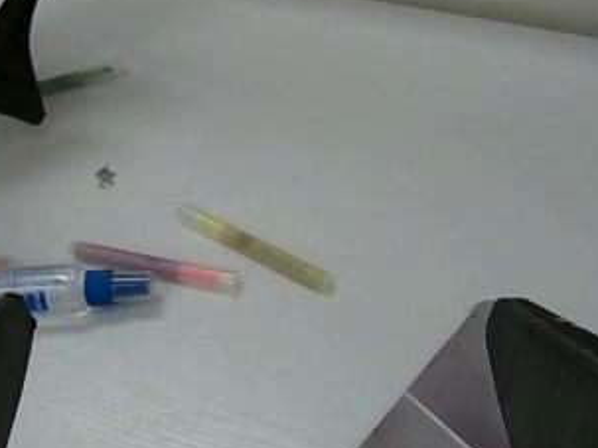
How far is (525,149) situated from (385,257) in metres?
0.13

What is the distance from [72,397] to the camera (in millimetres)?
444

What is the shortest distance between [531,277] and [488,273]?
2.5 centimetres

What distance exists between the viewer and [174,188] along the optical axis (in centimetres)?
54.4

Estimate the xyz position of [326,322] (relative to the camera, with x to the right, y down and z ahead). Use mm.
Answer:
(16, 58, 463)

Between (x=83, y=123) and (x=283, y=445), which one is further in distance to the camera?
(x=83, y=123)

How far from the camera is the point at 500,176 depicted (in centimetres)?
52.4

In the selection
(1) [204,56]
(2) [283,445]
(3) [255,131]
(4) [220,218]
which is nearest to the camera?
(2) [283,445]

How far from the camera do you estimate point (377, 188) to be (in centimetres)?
52.7

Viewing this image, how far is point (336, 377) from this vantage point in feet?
1.44

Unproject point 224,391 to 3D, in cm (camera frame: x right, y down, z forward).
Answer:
(-4.3, 9.4, 43.9)

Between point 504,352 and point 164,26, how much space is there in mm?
584

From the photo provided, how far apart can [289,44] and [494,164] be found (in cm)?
20.6

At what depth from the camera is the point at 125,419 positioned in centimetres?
43.3

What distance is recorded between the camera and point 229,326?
46.7 cm

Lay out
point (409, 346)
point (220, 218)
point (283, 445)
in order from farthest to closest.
point (220, 218) > point (409, 346) > point (283, 445)

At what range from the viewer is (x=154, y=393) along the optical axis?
44.1 centimetres

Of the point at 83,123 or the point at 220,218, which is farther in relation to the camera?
the point at 83,123

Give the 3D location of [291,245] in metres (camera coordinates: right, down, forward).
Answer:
(-0.006, 0.014, 0.503)

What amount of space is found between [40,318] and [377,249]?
0.22 meters

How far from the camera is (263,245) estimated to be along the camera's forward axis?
1.626 feet

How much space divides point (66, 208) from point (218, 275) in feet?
0.44

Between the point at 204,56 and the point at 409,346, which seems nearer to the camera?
the point at 409,346
